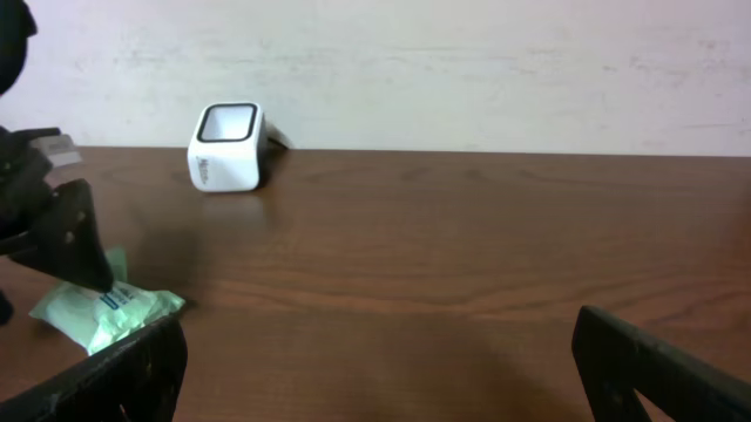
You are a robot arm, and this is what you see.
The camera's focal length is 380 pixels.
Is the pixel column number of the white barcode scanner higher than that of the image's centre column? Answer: No.
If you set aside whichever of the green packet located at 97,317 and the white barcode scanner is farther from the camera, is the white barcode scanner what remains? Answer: No.
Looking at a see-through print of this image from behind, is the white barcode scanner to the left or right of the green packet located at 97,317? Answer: Left.
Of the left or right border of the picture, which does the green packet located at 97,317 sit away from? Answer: Right.
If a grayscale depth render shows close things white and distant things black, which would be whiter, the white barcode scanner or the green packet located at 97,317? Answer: The green packet.
